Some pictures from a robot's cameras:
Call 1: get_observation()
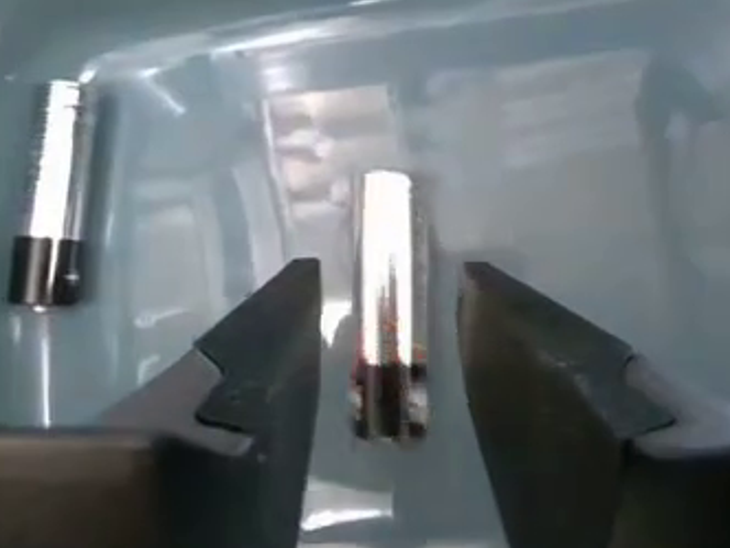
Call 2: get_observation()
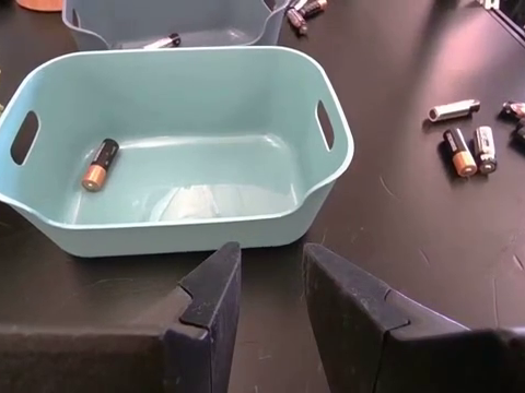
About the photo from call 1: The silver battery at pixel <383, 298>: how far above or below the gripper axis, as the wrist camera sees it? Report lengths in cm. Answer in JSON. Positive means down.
{"down_cm": 0.3}
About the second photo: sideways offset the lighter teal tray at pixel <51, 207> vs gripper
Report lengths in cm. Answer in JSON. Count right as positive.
{"right_cm": -14.0}
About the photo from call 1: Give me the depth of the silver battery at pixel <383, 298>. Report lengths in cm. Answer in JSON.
{"answer_cm": 11.5}
